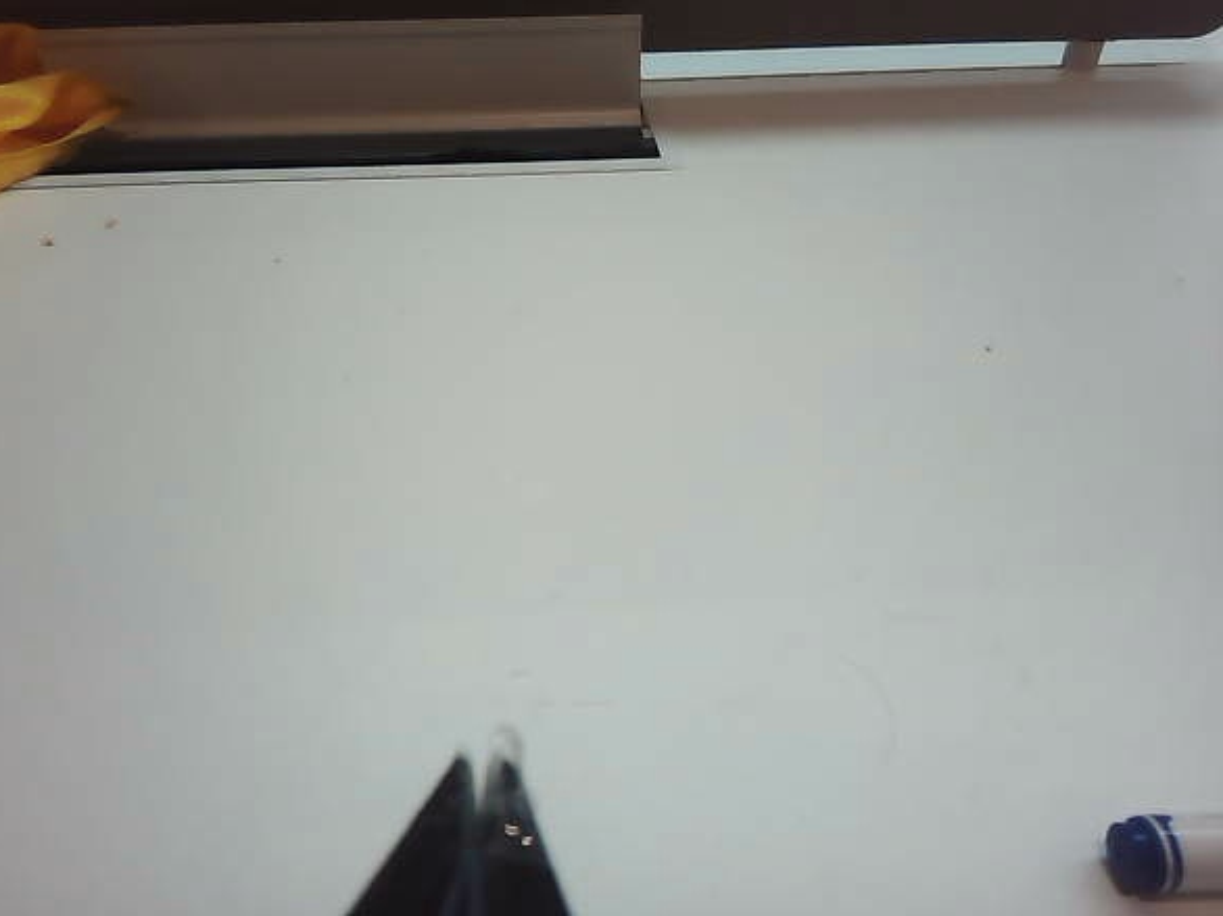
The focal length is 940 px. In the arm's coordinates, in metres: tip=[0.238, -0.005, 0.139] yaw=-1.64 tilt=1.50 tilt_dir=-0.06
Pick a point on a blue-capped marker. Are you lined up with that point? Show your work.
Blue-capped marker: at (1161, 854)
Where the gripper would land, going straight down: below the image
Gap right in the image ≈ 0.126 m
Gap up in the image ≈ 0.059 m
Image right, in the arm's axes = (cos(yaw), sin(yaw)) = (cos(-1.64), sin(-1.64)) = (-0.069, -0.998)
Image up, in the arm's axes = (-sin(yaw), cos(yaw)) = (0.998, -0.069)
Move = gap right × image right + gap up × image up = 0.126 × (-0.069, -0.998) + 0.059 × (0.998, -0.069) = (0.050, -0.130) m
Target = tip + move = (0.238, -0.005) + (0.050, -0.130) = (0.288, -0.135) m
Length of the move = √(0.050² + (-0.130)²) = 0.139 m
Lined up (within 0.02 m)? 0.139 ≥ 0.02, so no
